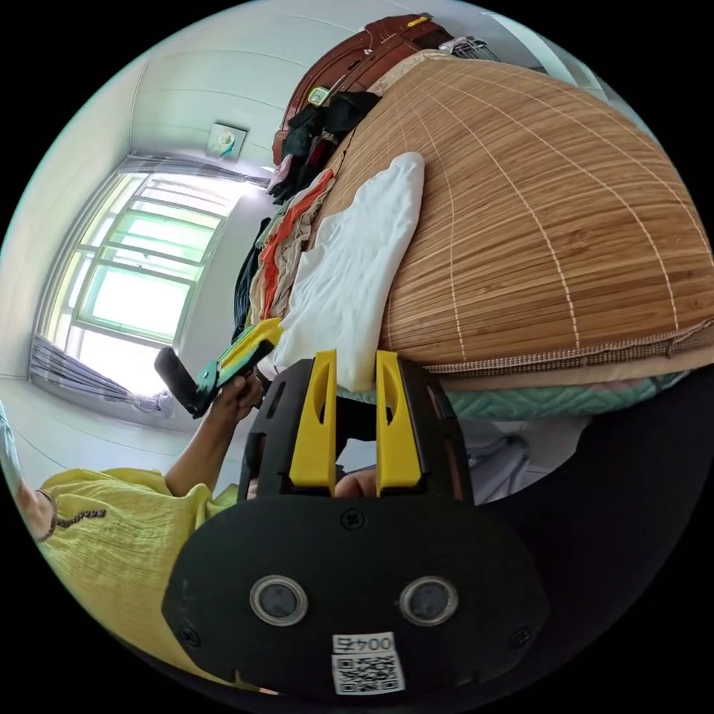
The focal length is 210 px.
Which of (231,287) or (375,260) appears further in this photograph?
(231,287)

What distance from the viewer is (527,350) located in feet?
0.338

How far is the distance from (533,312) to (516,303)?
1.3 cm

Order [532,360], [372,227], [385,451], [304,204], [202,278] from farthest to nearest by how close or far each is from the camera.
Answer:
[202,278] → [304,204] → [372,227] → [532,360] → [385,451]

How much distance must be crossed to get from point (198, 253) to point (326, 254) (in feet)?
8.327

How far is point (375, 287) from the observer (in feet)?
0.702

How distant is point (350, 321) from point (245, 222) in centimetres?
287.4

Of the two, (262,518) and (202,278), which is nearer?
(262,518)

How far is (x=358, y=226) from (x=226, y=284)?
89.45 inches

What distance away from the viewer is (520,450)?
0.536 metres

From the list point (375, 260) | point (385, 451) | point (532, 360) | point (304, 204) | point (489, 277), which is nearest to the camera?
point (385, 451)

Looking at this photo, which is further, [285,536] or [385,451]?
[385,451]

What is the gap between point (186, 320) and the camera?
1.729m

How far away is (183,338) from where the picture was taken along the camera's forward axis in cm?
170.5

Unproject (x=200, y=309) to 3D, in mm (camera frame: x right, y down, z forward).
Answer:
(-1710, -575, 1808)

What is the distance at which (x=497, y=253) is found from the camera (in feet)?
0.393

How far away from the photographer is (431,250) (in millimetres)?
188

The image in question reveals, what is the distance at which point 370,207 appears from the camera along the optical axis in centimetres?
32.6

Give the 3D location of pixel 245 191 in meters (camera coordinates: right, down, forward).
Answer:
(-1.555, -2.346, 2.013)

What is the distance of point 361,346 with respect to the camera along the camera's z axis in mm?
205

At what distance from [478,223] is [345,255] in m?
0.258

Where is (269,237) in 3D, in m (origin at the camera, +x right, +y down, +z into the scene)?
(-0.388, -0.542, 0.758)

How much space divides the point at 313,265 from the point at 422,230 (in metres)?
0.325
